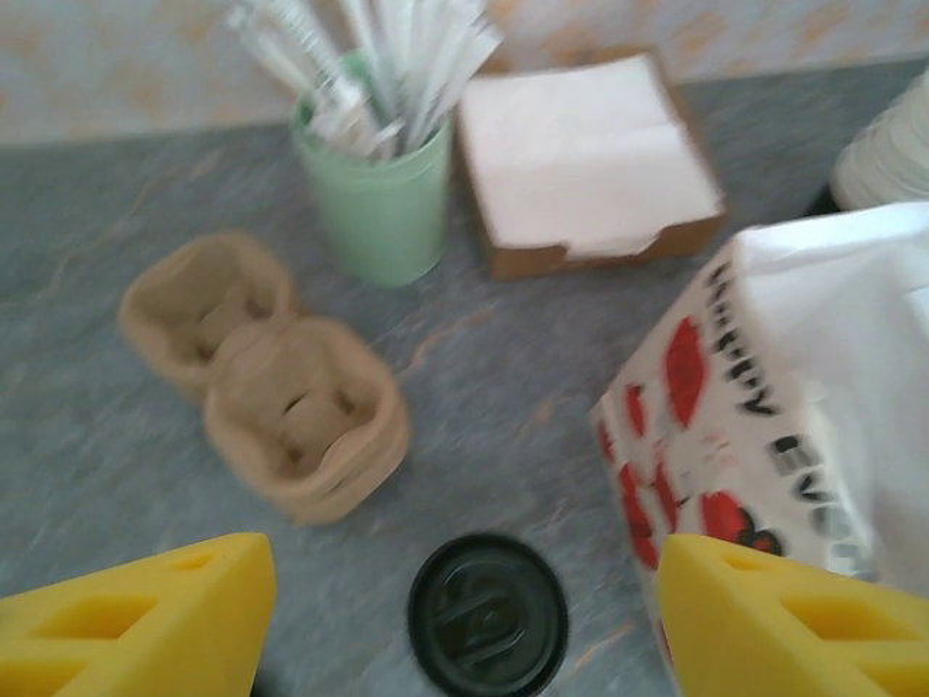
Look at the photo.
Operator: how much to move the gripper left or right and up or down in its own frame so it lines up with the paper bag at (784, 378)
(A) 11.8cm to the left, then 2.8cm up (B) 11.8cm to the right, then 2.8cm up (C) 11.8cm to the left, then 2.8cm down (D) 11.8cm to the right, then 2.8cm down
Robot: D
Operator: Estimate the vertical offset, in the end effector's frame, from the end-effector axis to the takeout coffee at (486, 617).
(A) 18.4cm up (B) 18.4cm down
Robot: B
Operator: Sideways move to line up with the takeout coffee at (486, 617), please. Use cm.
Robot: 1.2cm to the right.
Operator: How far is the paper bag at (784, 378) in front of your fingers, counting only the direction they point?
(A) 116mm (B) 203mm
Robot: A
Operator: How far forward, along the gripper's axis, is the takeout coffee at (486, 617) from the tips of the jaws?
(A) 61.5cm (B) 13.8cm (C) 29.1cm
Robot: B
